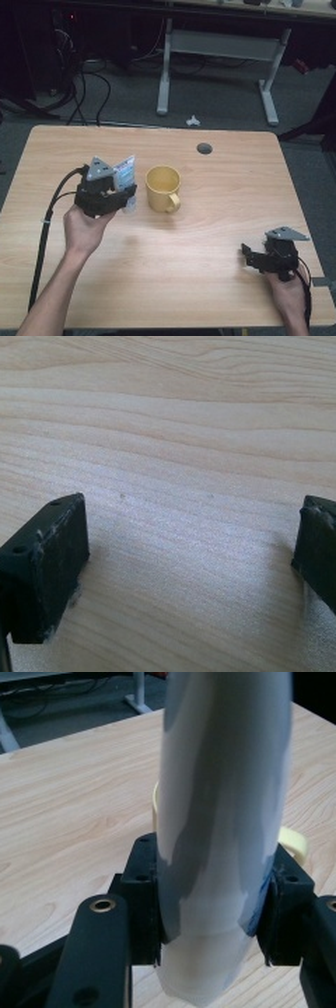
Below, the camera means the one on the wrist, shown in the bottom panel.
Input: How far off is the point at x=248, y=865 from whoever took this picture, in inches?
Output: 2.6 inches.
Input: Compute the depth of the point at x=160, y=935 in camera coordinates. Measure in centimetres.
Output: 8.4 centimetres.
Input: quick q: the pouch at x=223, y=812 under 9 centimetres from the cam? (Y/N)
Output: Y.
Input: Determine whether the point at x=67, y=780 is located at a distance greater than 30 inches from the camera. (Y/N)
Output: N.
